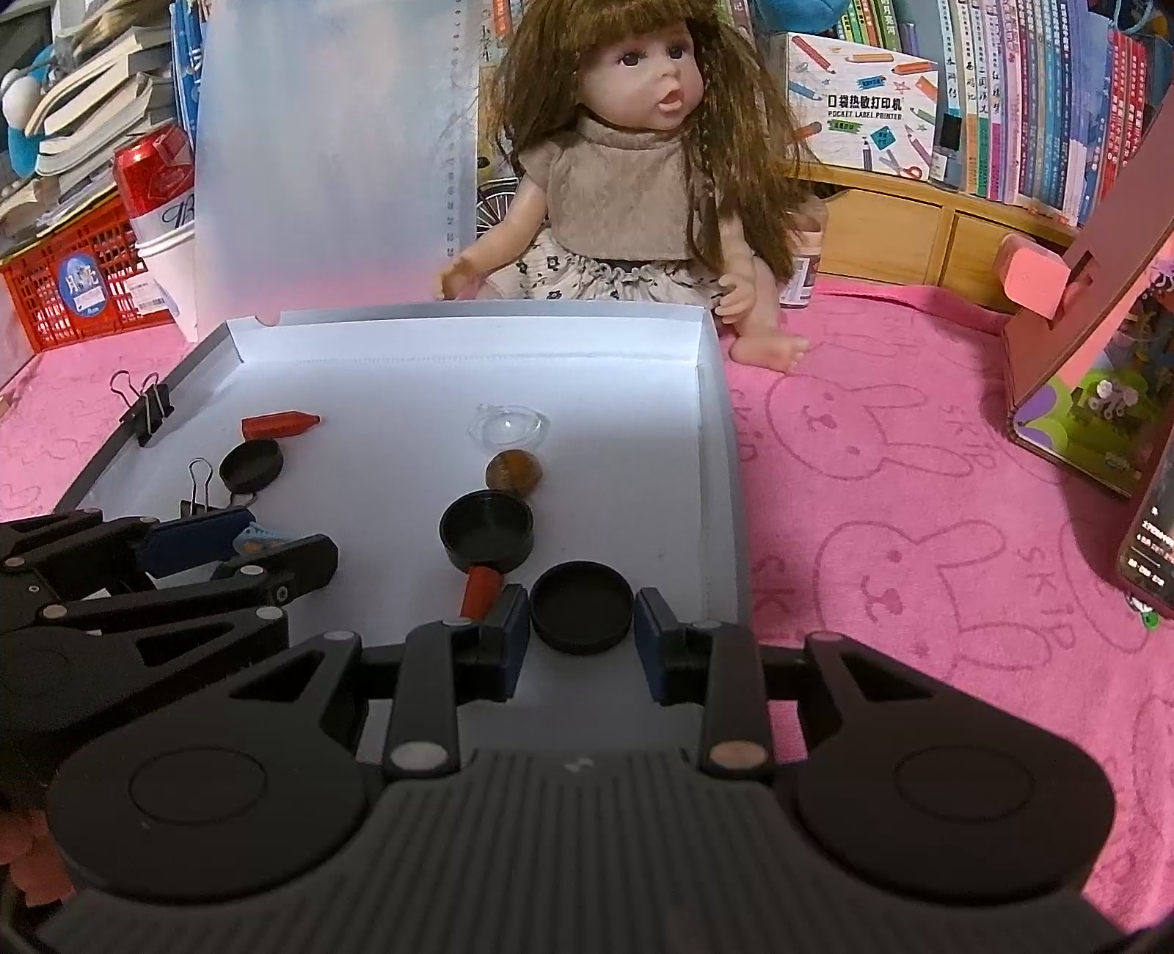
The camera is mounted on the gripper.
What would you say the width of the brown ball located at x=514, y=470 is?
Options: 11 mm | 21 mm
21 mm
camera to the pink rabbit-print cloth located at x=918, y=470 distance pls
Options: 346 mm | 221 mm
221 mm
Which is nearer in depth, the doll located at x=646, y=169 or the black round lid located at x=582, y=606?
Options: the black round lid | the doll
the black round lid
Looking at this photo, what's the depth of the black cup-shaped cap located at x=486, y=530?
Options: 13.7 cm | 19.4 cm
19.4 cm
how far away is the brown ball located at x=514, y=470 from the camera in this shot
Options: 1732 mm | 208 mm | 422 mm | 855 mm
208 mm
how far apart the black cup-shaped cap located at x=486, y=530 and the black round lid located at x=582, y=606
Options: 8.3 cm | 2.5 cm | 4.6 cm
4.6 cm
